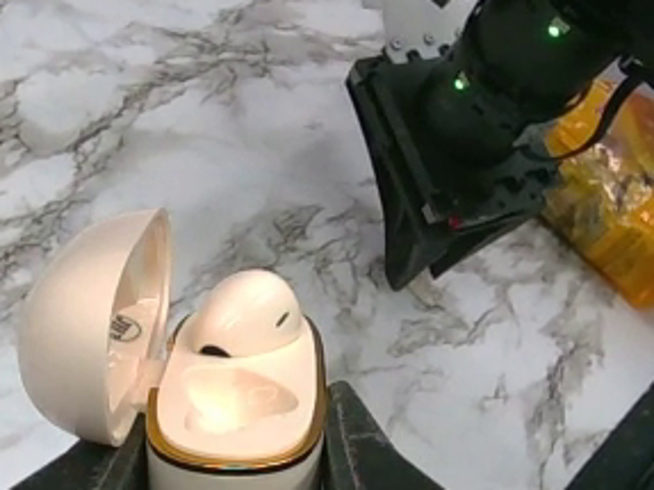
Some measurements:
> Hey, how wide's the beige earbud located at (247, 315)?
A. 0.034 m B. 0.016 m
B
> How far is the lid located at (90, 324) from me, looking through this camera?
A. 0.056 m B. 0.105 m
B
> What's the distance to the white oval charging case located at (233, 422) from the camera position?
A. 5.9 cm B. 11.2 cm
B
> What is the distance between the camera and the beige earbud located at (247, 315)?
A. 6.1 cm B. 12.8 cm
B
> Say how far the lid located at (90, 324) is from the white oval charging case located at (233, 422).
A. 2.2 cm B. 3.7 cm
A
